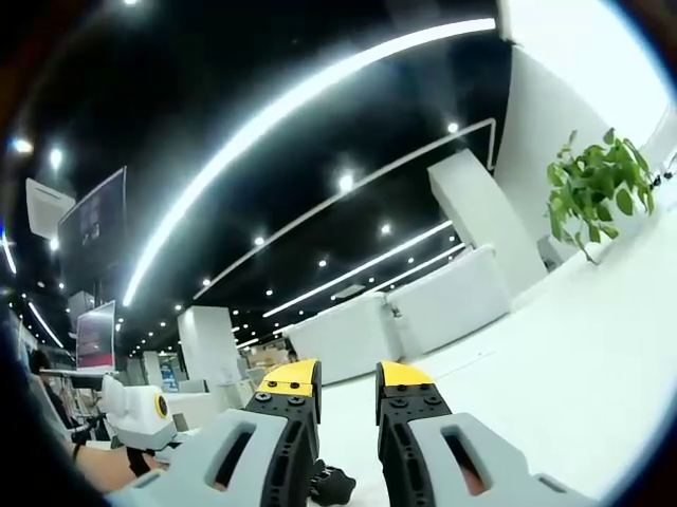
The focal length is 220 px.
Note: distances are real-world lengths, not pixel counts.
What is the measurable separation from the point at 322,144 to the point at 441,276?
2259 mm

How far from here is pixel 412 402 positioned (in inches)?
2.62

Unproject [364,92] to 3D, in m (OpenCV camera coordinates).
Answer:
(0.157, -1.714, 1.911)

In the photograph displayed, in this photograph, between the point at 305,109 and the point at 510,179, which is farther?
the point at 510,179

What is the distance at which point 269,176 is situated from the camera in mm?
2505

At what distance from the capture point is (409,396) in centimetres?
7.1

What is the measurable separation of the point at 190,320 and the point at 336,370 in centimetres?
406.9

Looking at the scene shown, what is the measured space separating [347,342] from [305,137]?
7.412ft

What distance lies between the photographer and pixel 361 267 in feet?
15.83

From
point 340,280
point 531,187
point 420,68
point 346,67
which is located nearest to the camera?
point 346,67

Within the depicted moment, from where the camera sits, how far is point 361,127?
7.586ft

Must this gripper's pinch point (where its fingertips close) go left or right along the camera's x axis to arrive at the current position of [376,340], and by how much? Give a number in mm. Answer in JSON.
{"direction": "right", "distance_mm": 79}

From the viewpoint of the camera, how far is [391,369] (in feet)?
0.30

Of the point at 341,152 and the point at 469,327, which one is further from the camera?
the point at 341,152

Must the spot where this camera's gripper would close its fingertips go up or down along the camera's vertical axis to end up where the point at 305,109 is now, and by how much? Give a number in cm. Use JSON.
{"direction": "up", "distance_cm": 154.9}

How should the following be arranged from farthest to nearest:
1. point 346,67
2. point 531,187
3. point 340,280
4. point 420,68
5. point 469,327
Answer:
1. point 340,280
2. point 531,187
3. point 420,68
4. point 346,67
5. point 469,327

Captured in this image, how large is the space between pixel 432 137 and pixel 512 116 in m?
1.22

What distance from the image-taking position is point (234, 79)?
128.0 cm

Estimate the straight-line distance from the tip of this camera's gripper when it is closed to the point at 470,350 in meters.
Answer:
0.47

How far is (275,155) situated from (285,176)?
35.1 centimetres

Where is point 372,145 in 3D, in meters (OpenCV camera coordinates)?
(0.296, -1.389, 2.596)

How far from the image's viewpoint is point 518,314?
0.50 meters

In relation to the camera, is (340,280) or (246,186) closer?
(246,186)

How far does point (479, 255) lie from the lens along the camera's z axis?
67.2 centimetres

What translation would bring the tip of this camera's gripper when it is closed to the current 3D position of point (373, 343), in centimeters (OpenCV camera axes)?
(7.2, 25.0, 59.2)

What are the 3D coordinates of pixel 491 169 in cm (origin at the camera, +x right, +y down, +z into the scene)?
(249.6, -149.8, 316.5)

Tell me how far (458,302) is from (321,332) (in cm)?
48.5
